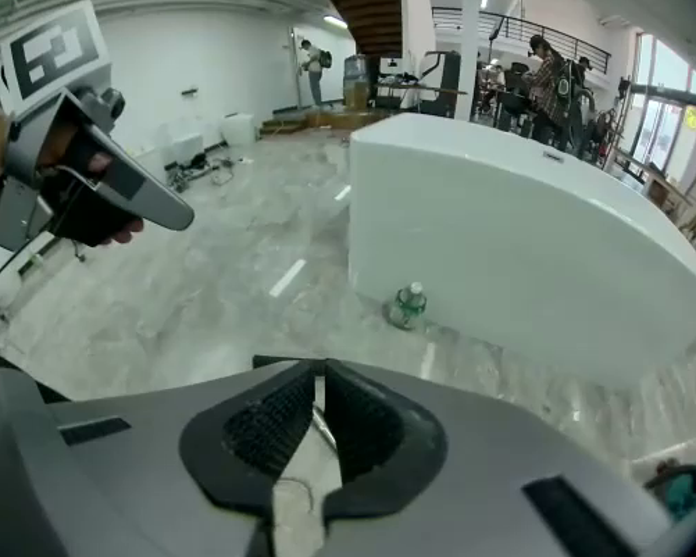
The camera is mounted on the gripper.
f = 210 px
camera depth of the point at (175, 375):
58.0 cm.
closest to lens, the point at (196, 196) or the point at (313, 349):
The point at (313, 349).
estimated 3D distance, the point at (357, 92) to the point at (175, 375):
479.6 cm.
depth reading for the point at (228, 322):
74.7 cm.
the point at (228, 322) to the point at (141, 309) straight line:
51.9 cm.
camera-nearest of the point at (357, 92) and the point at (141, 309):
The point at (141, 309).
